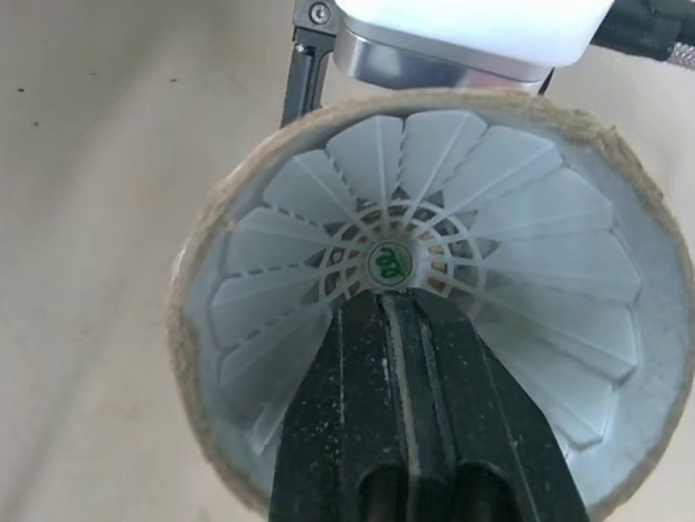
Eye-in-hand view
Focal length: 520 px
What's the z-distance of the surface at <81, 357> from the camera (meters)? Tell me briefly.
Somewhere near 0.186 metres.

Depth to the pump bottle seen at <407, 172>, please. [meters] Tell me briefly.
I can't spot any pump bottle.

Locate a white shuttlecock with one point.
<531, 270>

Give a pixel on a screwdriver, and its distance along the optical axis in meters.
There isn't a screwdriver in this view.

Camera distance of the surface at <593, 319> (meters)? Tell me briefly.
The surface at <593, 319> sits about 0.093 metres away.

